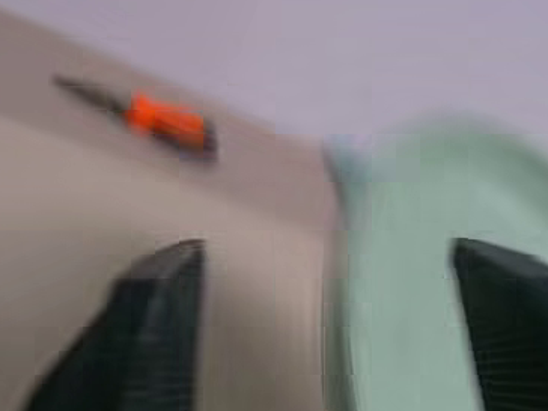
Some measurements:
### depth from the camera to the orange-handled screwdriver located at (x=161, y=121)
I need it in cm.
54.5 centimetres

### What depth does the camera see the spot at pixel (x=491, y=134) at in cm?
22.6 centimetres

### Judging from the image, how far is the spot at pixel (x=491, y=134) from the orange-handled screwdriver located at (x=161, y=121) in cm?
37.2 centimetres

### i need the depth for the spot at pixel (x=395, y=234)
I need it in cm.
17.4 centimetres

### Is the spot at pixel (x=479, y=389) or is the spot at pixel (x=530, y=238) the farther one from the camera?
the spot at pixel (x=530, y=238)

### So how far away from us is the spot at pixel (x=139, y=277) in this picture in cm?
8.2 centimetres

